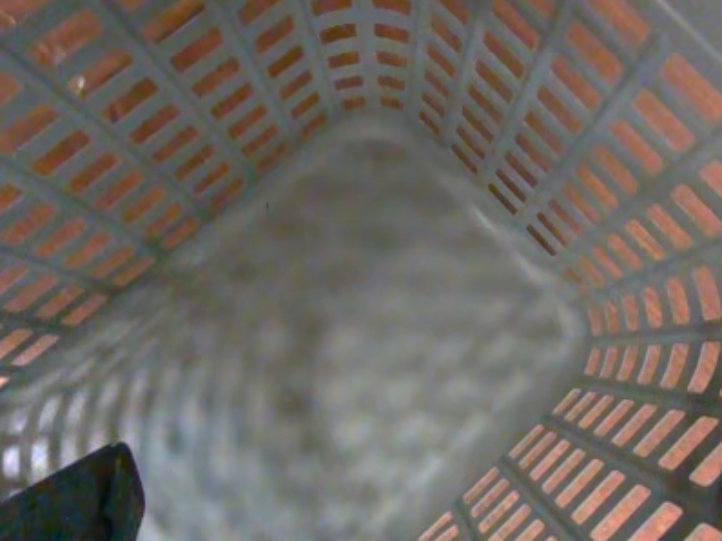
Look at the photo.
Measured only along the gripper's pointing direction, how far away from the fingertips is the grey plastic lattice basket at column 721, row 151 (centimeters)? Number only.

11.9

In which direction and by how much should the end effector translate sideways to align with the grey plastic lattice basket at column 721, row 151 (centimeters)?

9.5 to the right

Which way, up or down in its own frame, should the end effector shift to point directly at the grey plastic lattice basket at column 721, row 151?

up

